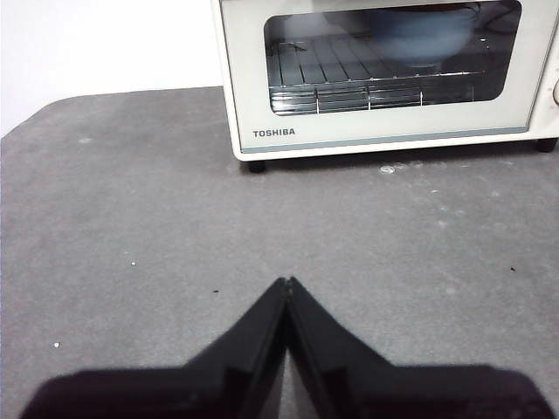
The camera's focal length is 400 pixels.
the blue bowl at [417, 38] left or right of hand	Right
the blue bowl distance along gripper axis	279 mm
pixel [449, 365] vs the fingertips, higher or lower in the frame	Lower
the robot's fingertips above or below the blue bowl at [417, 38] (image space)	Below
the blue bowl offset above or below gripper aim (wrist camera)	90 mm up
